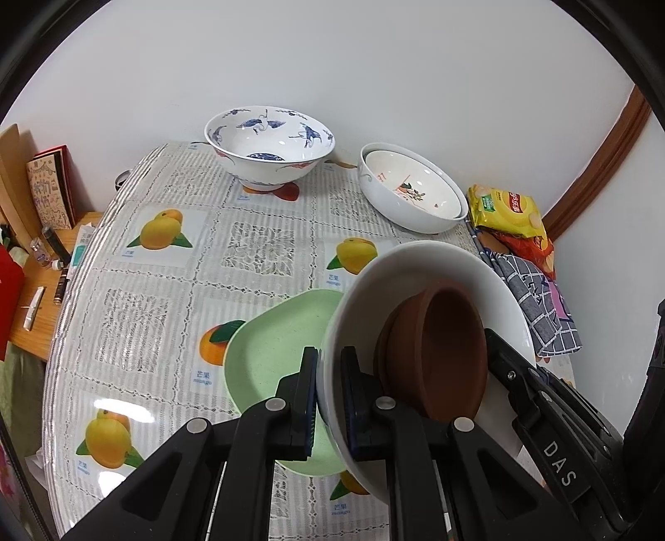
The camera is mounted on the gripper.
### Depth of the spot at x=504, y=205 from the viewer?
40.5 centimeters

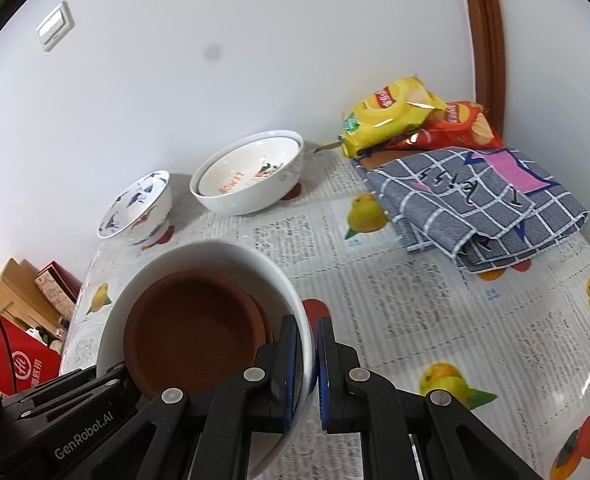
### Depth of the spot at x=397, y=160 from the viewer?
32.4 centimeters

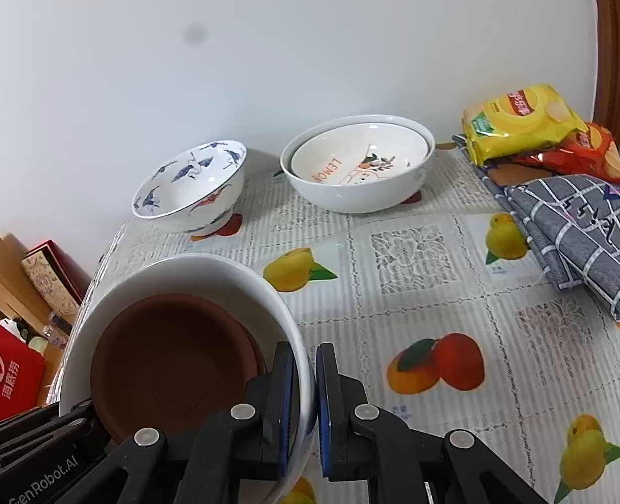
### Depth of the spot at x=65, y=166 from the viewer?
46.1 centimeters

